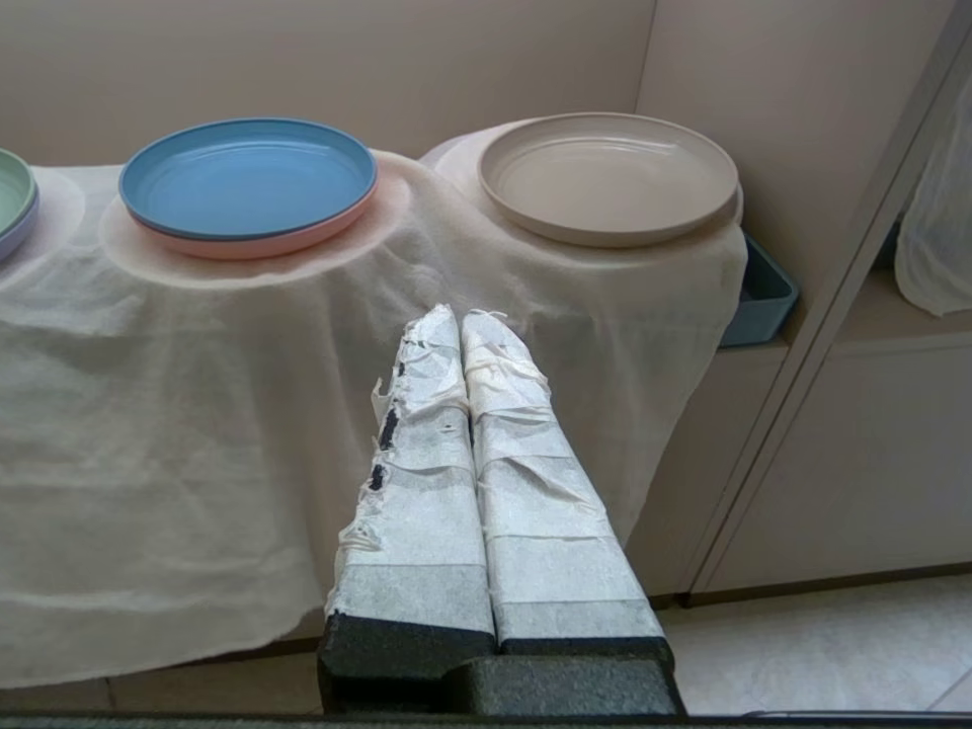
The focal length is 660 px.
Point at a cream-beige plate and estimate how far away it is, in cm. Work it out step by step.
Pixel: (606, 175)
Endpoints: (480, 181), (738, 181)
Apparent size = 738 - 480 = 258 px
Physical size ≈ 20.2 cm
Depth = focal length * physical size / apparent size = 660 * 20.2 / 258 = 51.7 cm
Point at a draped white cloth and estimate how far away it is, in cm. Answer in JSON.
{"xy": [59, 424], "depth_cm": 43.5}
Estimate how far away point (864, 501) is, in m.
0.653
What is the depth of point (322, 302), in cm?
45.0
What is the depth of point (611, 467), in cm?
52.2
